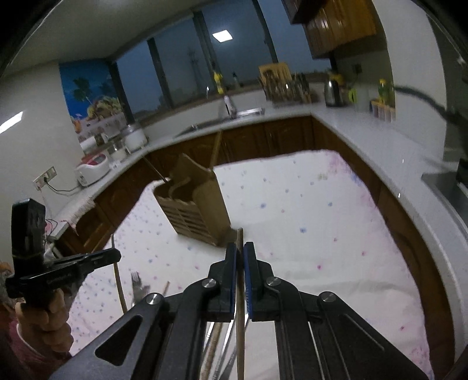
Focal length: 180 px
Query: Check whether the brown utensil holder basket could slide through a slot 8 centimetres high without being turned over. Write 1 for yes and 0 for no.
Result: 0
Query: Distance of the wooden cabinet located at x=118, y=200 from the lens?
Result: 113.5 centimetres
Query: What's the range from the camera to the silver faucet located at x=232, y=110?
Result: 158.7 centimetres
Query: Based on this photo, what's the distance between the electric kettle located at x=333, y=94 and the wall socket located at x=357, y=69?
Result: 46.7 centimetres
